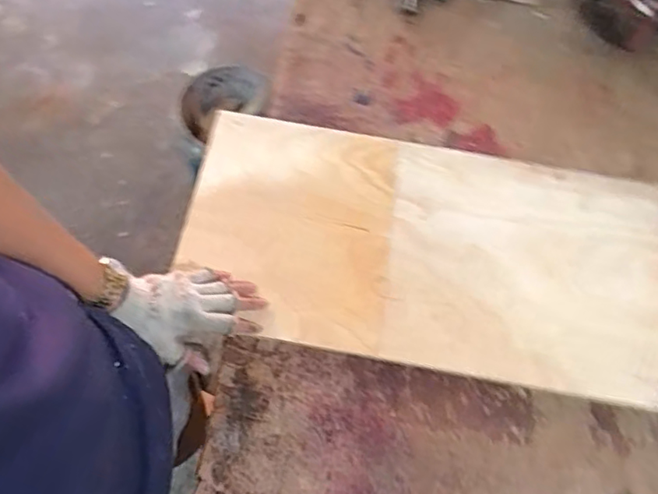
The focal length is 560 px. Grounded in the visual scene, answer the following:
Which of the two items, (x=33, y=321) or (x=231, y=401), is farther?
(x=231, y=401)

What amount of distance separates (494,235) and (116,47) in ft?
5.58

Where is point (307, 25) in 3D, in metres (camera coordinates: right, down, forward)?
(-0.039, -0.359, 0.964)

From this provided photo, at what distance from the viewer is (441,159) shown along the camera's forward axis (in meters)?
0.84

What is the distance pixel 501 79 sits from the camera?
0.91 m

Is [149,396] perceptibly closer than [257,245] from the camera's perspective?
Yes

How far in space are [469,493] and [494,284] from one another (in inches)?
10.27

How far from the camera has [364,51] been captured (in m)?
0.94

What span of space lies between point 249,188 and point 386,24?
0.40 meters

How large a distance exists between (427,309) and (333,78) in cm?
40.3

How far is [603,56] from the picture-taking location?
929mm

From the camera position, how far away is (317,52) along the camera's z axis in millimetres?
925

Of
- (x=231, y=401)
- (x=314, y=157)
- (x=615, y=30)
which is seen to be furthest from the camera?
(x=615, y=30)

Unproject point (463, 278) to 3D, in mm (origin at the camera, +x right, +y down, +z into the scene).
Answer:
(170, 43, 742)

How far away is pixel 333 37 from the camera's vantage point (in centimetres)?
94.4

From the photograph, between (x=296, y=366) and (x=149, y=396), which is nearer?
(x=149, y=396)

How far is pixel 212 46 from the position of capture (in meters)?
1.94

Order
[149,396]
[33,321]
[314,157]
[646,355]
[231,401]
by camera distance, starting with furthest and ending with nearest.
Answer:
[314,157], [646,355], [231,401], [149,396], [33,321]

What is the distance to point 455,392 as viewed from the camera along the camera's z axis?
0.68 metres

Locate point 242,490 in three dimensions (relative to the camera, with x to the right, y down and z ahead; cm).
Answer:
(-9.7, 27.0, 59.6)

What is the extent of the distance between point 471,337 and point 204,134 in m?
0.97

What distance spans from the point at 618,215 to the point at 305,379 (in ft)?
1.56

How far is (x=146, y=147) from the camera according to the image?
165.3 cm
